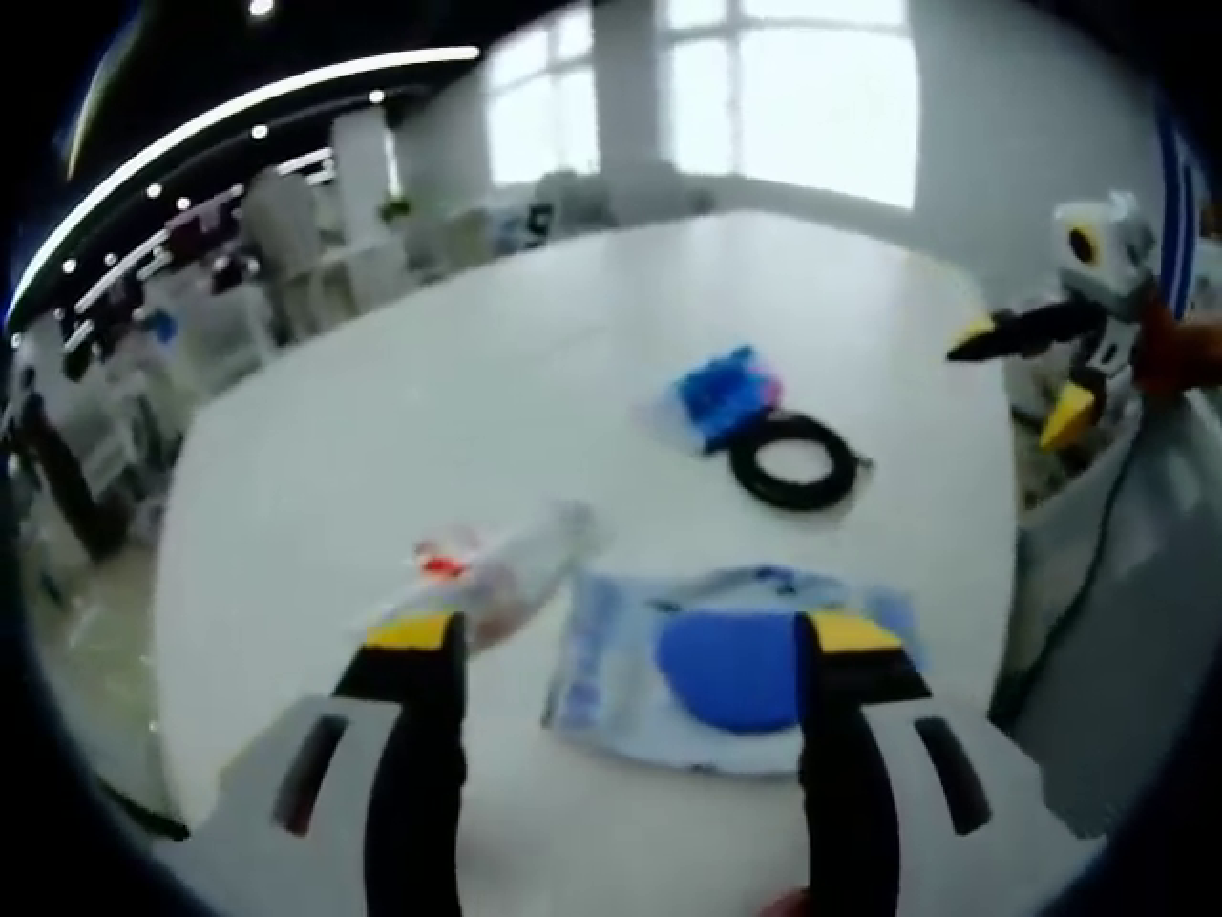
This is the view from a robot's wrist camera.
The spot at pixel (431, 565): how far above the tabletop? 53 mm.
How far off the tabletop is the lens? 222 mm.
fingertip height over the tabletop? 104 mm.
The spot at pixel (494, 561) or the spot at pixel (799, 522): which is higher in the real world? The spot at pixel (494, 561).
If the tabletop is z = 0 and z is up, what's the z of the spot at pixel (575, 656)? 22 mm.
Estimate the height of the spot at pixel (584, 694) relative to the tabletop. 19 mm.
